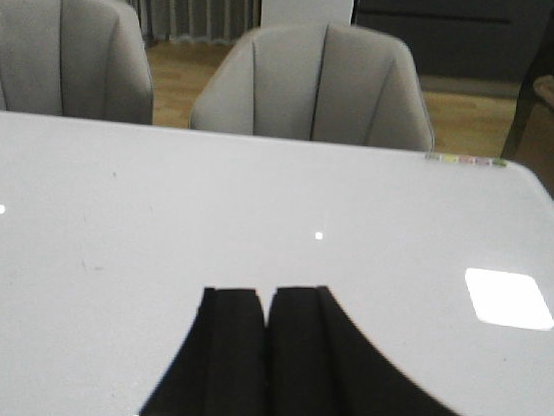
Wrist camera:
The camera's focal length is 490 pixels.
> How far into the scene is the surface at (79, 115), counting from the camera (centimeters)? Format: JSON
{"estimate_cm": 117.7}
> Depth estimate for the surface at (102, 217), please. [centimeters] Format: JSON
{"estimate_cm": 66.3}
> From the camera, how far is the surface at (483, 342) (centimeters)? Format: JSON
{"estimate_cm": 53.6}
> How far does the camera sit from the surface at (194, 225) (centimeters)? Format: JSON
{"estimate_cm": 66.5}
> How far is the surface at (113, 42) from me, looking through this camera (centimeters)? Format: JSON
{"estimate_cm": 108.8}
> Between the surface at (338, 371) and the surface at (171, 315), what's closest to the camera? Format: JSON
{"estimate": "surface at (338, 371)"}
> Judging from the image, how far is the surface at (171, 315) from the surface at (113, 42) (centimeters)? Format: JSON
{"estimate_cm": 78.4}
